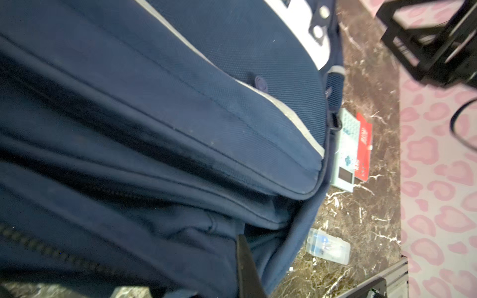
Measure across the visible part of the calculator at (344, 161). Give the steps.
Actual size ≈ 16.5 cm
Edges: (342, 189), (350, 113)
Apparent size = √((350 − 342)² + (189 − 113)²) = 76 px
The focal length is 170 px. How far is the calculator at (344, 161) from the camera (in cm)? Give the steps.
Distance from the camera = focal length × actual size ÷ apparent size = 170 × 16.5 ÷ 76 = 36.9 cm
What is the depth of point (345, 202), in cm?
38.9
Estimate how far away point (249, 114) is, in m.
0.117
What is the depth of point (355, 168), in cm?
39.9
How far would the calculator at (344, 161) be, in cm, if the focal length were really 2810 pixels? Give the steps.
Distance from the camera = focal length × actual size ÷ apparent size = 2810 × 16.5 ÷ 76 = 610.1 cm
